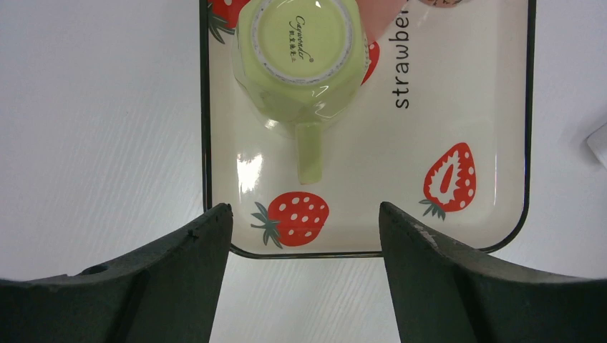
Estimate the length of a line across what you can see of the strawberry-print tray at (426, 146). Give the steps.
Actual size ≈ 26.5 cm
Edges: (203, 128), (530, 128)
Size in pixels = 530 − 203 = 327 px
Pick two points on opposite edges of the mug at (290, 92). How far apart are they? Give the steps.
Actual size ≈ 5.8 cm
Edges: (245, 92), (356, 92)
Size in pixels = 356 − 245 = 111 px
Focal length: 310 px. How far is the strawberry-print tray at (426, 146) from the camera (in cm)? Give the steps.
Depth = focal length × actual size ÷ size in pixels = 310 × 26.5 ÷ 327 = 25.1 cm
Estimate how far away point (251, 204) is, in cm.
25.6
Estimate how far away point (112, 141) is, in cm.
25.2
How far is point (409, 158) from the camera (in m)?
0.261
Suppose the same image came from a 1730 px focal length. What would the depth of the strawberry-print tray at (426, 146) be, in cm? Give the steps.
Depth = focal length × actual size ÷ size in pixels = 1730 × 26.5 ÷ 327 = 140.2 cm
